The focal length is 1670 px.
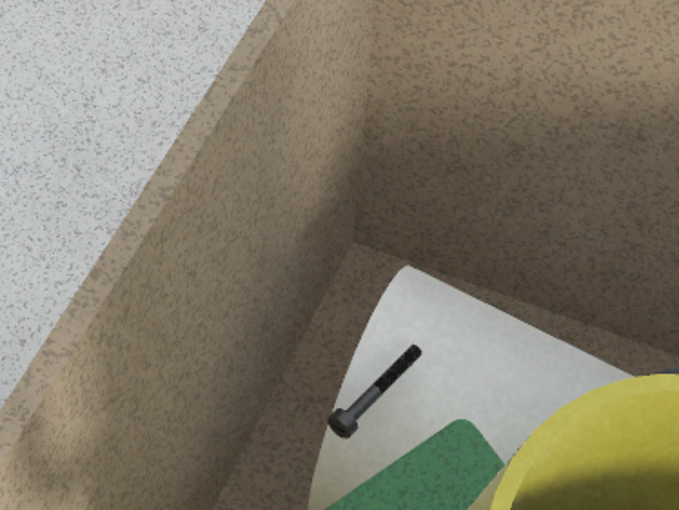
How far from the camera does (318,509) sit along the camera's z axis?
1.498 feet

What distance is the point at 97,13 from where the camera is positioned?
639 millimetres

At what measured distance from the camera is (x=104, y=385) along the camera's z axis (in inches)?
14.35

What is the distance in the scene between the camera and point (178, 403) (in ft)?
1.404

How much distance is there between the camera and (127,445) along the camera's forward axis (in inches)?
15.64

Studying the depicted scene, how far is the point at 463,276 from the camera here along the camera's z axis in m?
0.563

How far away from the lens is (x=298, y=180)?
18.47 inches

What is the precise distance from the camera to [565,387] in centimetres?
44.9

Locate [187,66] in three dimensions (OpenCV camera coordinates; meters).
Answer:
(-0.057, -0.071, 0.624)

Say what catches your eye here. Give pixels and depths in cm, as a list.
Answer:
- bolt [349, 416]: 42.8 cm
